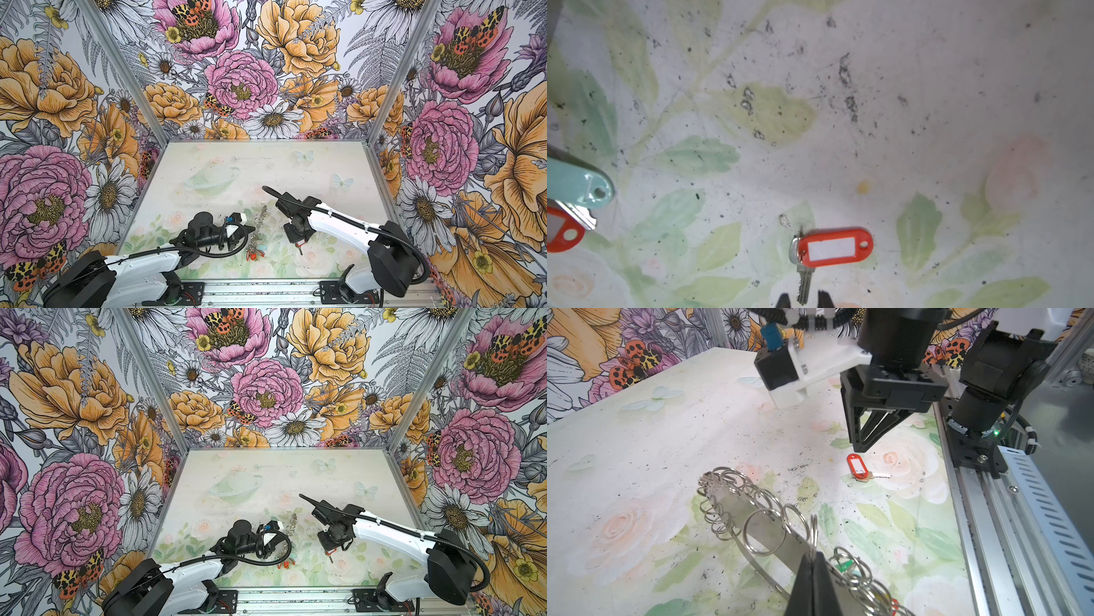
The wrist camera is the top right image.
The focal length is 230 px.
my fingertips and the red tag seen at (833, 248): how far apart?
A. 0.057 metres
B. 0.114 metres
A
